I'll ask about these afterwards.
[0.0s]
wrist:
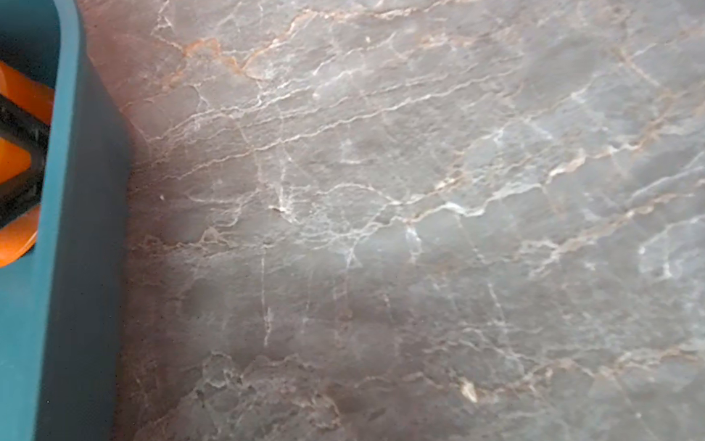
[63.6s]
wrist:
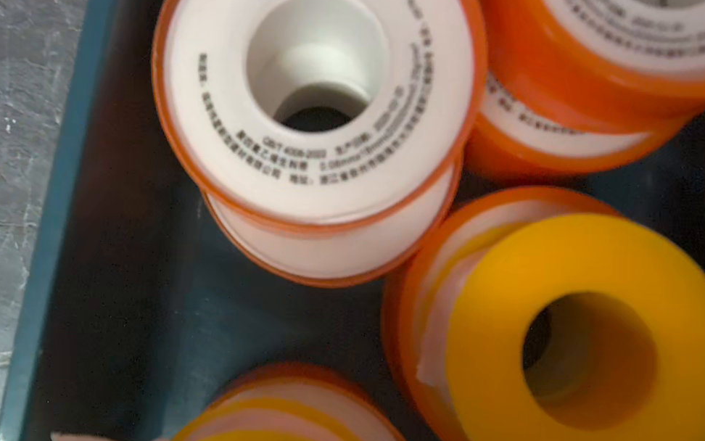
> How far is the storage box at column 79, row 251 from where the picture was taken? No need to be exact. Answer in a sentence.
The distance from the camera to the storage box at column 79, row 251 comes out to 4 inches.
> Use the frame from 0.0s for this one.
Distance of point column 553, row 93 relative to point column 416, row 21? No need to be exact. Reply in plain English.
Straight-line distance, point column 416, row 21 to point column 553, row 93: 2 inches.
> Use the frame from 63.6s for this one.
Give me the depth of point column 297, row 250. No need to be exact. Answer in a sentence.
Looking through the camera, point column 297, row 250 is about 5 inches away.
